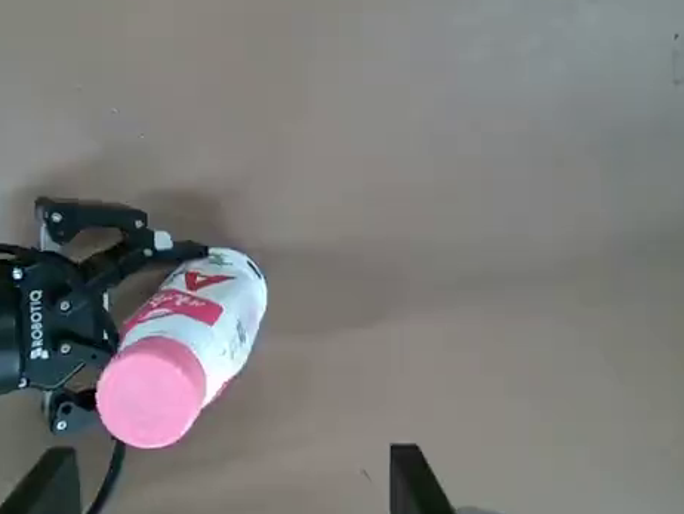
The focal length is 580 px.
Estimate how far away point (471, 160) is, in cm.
38.3
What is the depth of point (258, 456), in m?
0.43
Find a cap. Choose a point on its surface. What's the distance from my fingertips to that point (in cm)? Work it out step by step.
Where the fingertips would meet: at (238, 453), depth: about 15.6 cm
Cap: at (147, 399), depth: about 20.5 cm
Forward = object depth - fingertip depth = 20.5 - 15.6 = 4.9 cm
Right of the fingertips: about -3.5 cm
Down from the fingertips: about -0.2 cm
Distance = sqrt(forward^2 + right^2 + down^2) = sqrt(4.9^2 + (-3.5)^2 + (-0.2)^2) = 6.0 cm
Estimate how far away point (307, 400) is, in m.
0.42
